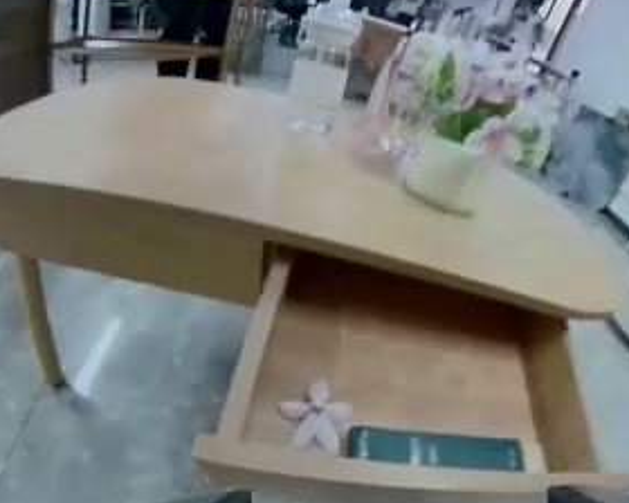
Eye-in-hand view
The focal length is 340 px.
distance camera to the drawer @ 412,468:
18.7 centimetres
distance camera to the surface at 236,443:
19.6 centimetres
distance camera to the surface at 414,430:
28.0 centimetres
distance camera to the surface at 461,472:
18.4 centimetres
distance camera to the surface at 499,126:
31.3 centimetres
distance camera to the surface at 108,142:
39.4 centimetres
